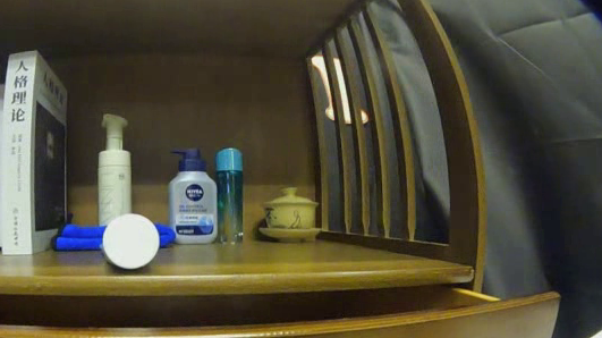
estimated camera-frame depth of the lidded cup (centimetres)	57.5
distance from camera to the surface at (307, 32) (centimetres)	60.3
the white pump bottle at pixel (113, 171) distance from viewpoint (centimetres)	47.9
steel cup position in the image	Not in the image
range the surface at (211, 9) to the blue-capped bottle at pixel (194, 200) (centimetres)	33.4
